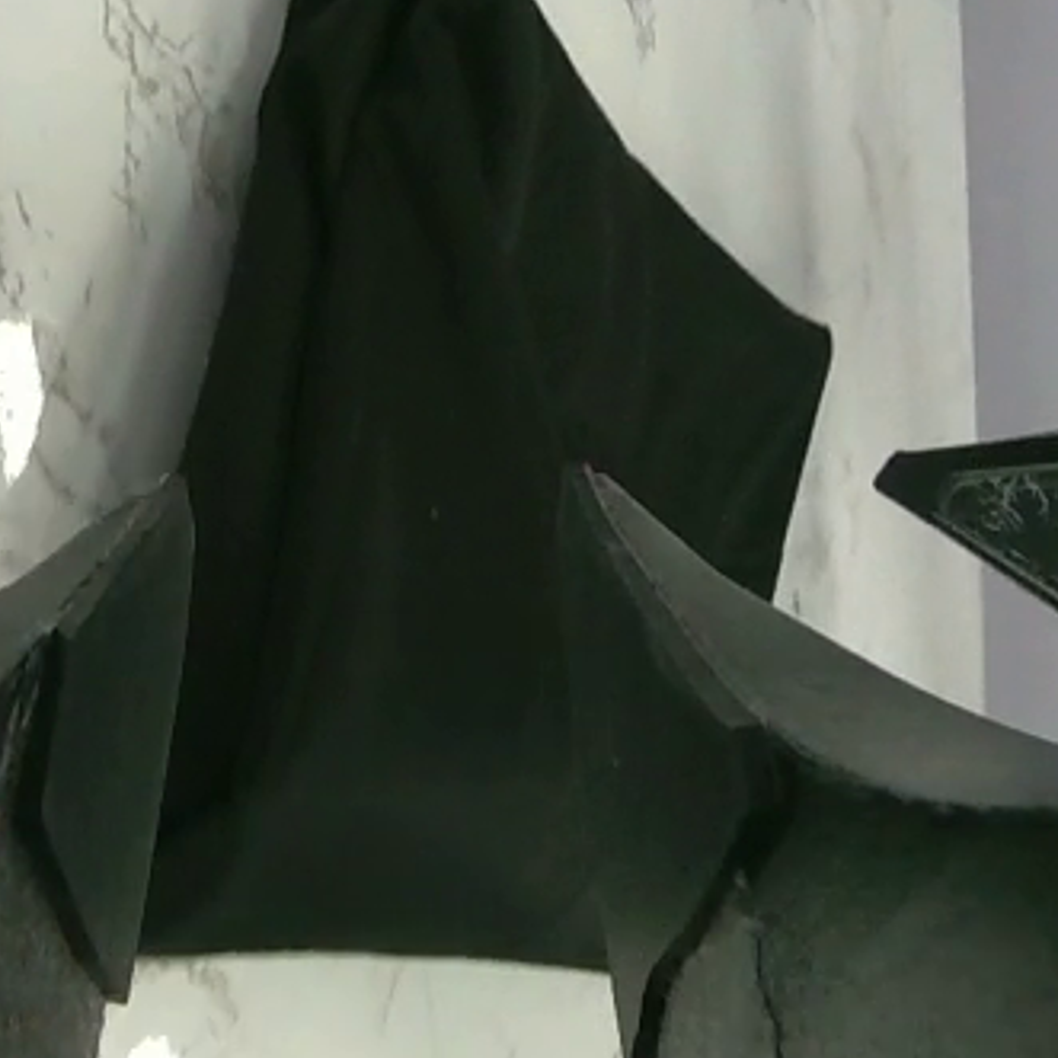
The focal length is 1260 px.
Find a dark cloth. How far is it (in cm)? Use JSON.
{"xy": [474, 305], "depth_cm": 23.5}
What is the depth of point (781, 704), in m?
0.083
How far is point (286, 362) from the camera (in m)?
0.215
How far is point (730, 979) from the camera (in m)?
0.078
